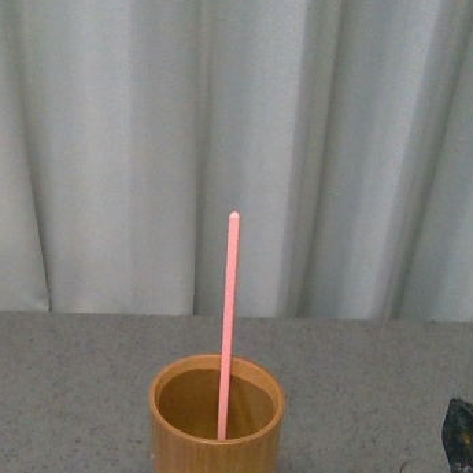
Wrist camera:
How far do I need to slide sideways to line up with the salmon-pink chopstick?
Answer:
3.8 cm to the right
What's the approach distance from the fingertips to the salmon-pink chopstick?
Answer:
~25.9 cm
